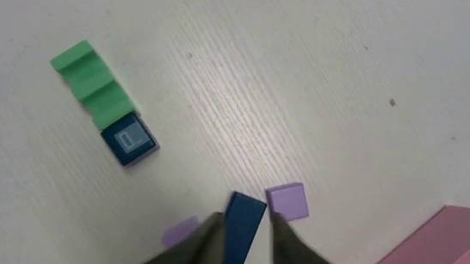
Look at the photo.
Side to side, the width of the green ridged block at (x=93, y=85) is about 0.03 m.
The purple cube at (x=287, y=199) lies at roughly 0.29 m from the camera.
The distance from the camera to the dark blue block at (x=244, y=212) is 0.28 m.
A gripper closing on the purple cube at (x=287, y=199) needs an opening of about 0.03 m.
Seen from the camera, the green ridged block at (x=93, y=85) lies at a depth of 0.24 m.
